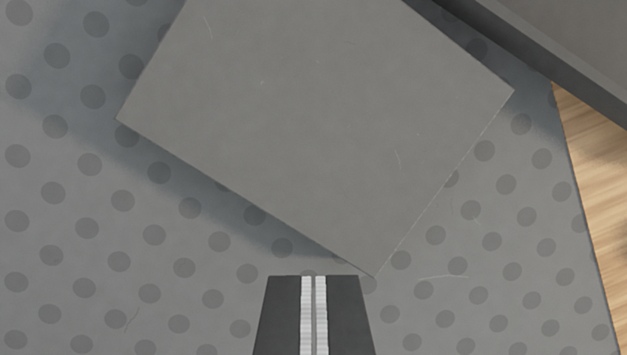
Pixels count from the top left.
- Please compute the straight-line distance between the box at (317, 112) and the point at (276, 10). (Unit: centimeters)
- about 4.6 cm
- Is the box at (317, 112) at a shallower depth than the point at (203, 238)?
- yep
- Give me the range from the camera to the point at (463, 107). (Unit: centimeters)
- about 21.4 cm
